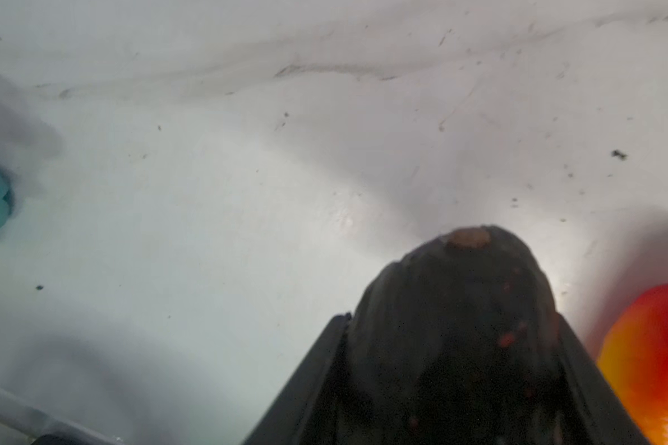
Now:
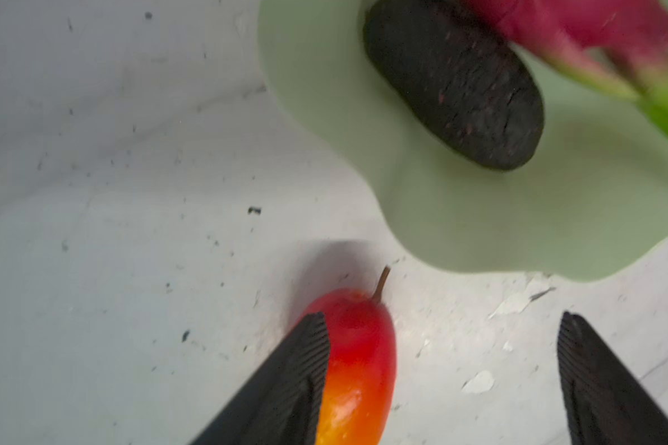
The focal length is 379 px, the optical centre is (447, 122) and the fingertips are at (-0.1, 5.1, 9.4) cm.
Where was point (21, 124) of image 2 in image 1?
out of view
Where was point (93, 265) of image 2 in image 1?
[459, 154]
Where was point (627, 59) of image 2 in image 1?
out of view
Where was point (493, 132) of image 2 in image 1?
out of view
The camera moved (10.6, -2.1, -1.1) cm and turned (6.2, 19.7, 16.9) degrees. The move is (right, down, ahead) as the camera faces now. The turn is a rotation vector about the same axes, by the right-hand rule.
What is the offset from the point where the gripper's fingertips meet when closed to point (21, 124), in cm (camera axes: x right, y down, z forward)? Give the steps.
In image 1: out of view, so can't triangulate
Depth: about 15.1 cm
Right of the camera = (x - centre x) * depth / focal length = (21 - 447) * 15.1 / 379 = -17.0 cm
Down from the camera = (y - centre y) * depth / focal length = (124 - 122) * 15.1 / 379 = 0.1 cm
Offset = (right, down, depth) - fingertips = (-17.0, 0.1, 15.1) - (-0.1, 5.1, 9.4) = (-16.9, -5.0, 5.7) cm
Between the fingers? no
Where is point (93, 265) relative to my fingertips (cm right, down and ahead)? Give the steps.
In image 1: (459, 154)
Lens distortion: small
With the camera's turn undone = (459, 154) rotated by (-6.2, -19.7, -16.9) degrees = (342, 213)
Disparity in x = 342 - 93 = 249 px
Pixels from centre = 342 - 447 = -105 px
Depth = (focal length * move right - pixels from centre * move ahead) / disparity = (379 * 10.6 - (-105) * (-1.1)) / 249 = (4017.4 - 115.5) / 249 = 3901.9 / 249 = 15.7 cm
Right of the camera: about -14.7 cm
Down from the camera: about 5.6 cm
Offset = (right, down, depth) - fingertips = (-14.7, 5.6, 15.7) - (-0.1, 5.1, 9.4) = (-14.6, 0.5, 6.3) cm
Between the fingers? no
